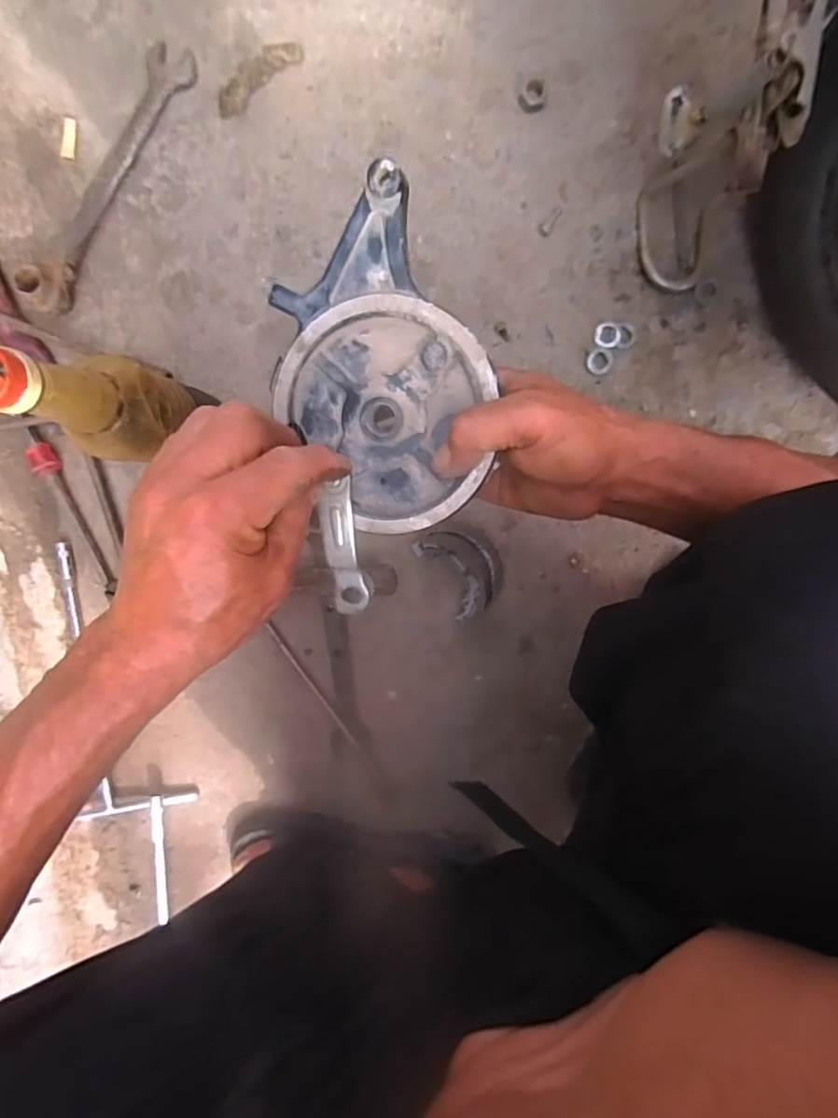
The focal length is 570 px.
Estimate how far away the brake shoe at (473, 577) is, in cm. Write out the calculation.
Edge pixels: (433, 529), (486, 610)
Real span across the line of sight ≈ 9.4 cm
Apparent span = √((486 - 433)² + (610 - 529)²) = 97 px
Depth = focal length × real span / apparent span = 570 × 9.4 / 97 = 55.2 cm
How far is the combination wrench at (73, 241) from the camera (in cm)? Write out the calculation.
Edge pixels: (183, 49), (40, 311)
Real span across the line of sight ≈ 27.7 cm
Apparent span = √((183 - 40)² + (311 - 49)²) = 298 px
Depth = focal length × real span / apparent span = 570 × 27.7 / 298 = 53.0 cm
